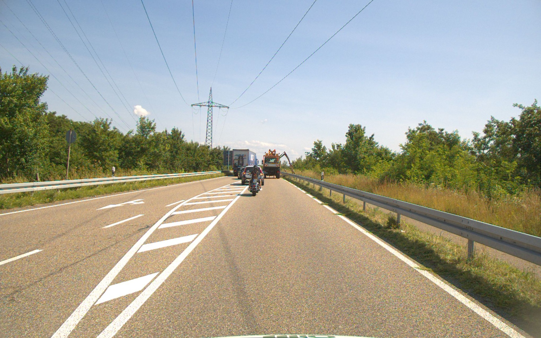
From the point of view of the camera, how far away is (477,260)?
23.1ft

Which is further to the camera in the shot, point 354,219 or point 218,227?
point 354,219

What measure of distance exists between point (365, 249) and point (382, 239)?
49.2 inches

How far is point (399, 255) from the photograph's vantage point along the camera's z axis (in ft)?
27.3

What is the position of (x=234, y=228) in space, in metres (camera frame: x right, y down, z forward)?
(-0.99, 1.46, 11.14)

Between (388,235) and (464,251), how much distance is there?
2.55 metres

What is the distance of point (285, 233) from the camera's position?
10.4 metres

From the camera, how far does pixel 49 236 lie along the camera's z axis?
946cm

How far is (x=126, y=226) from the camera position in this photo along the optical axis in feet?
37.3

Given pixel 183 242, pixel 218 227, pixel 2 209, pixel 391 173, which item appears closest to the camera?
pixel 183 242

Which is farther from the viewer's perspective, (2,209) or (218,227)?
(2,209)

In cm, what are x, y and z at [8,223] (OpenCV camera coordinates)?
(-678, 138, 1156)

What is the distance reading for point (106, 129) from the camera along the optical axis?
39.4 meters

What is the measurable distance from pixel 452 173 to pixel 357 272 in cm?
2161

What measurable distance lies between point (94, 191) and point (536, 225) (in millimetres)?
18344

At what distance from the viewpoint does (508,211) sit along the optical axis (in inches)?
530

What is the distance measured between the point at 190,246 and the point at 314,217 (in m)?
5.89

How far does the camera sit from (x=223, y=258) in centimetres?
753

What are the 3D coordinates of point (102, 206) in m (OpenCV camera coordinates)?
(-6.15, 1.38, 16.23)

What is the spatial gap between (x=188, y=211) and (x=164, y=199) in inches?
207

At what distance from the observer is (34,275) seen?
633cm

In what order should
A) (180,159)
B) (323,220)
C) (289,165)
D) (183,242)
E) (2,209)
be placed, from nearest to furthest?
(183,242) < (323,220) < (2,209) < (289,165) < (180,159)

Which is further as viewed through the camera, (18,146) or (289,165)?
(289,165)
